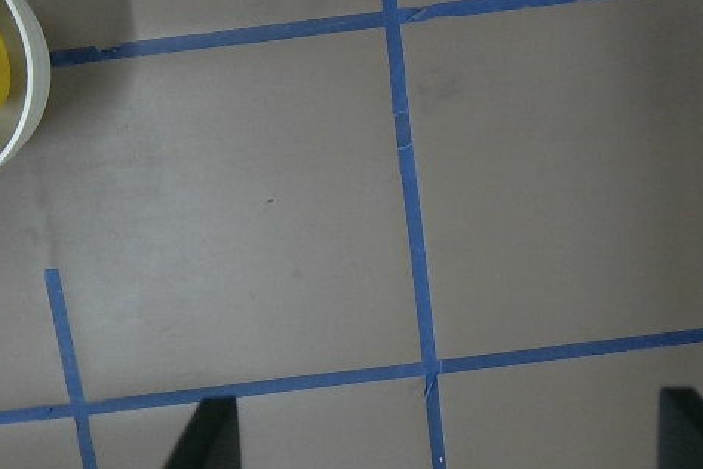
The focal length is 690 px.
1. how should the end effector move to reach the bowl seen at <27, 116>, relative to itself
Left 21.6 cm, up 5.9 cm and forward 22.5 cm
